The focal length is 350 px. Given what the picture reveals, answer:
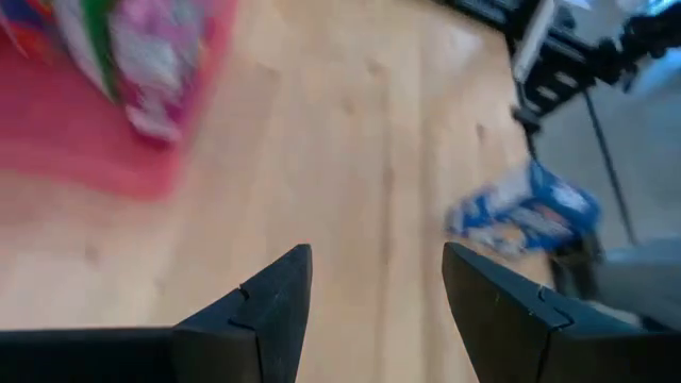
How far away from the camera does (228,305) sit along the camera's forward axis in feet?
0.218

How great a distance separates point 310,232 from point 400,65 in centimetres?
28.9

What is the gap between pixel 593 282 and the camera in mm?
390

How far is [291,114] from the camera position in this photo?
37.7 cm

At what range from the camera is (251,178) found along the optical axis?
1.076 feet

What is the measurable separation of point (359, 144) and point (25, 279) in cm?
30.9

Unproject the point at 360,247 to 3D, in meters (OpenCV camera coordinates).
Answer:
(0.017, 0.051, 0.340)

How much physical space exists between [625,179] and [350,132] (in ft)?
7.856

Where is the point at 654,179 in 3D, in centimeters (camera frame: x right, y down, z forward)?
(200.9, -10.2, 219.6)

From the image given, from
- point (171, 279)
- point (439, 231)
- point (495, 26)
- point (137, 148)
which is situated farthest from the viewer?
point (495, 26)

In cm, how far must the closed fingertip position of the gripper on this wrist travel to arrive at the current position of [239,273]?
20.8

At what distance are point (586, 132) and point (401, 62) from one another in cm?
226.0

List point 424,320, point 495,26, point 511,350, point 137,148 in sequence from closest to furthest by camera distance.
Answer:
1. point 511,350
2. point 137,148
3. point 424,320
4. point 495,26

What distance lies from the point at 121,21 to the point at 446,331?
1.179 ft

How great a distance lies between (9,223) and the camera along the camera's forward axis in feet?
0.801

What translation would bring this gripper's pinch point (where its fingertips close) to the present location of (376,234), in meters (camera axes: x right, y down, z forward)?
(0.023, 0.021, 0.243)

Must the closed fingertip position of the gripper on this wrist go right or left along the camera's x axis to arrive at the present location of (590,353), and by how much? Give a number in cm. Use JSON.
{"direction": "right", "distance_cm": 2.6}

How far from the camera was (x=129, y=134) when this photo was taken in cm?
30.2

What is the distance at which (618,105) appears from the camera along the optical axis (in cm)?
244.6

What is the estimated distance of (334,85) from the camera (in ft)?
1.373

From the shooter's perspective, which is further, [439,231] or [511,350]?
[439,231]

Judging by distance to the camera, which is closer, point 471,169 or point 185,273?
point 185,273

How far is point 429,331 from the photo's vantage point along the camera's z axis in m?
0.329

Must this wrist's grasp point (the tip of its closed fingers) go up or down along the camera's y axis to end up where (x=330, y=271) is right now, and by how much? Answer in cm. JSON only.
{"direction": "down", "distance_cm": 5.2}

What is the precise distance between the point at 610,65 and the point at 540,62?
14.3cm

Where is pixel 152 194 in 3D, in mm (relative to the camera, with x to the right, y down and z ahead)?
(-161, -1, 288)

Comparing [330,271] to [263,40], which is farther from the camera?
[263,40]
